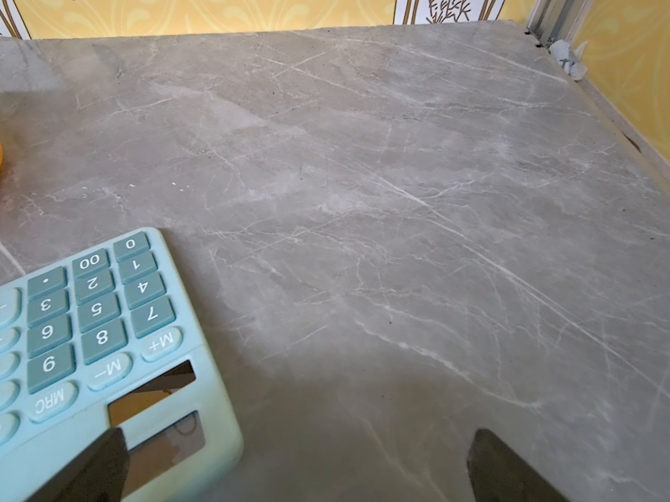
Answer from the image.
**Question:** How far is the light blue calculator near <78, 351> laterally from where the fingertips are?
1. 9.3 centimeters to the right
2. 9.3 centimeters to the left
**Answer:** 2

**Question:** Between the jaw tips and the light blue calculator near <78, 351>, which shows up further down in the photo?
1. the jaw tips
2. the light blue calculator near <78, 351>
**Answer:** 1

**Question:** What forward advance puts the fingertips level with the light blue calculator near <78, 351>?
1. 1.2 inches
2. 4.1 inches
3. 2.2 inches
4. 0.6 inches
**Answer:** 3

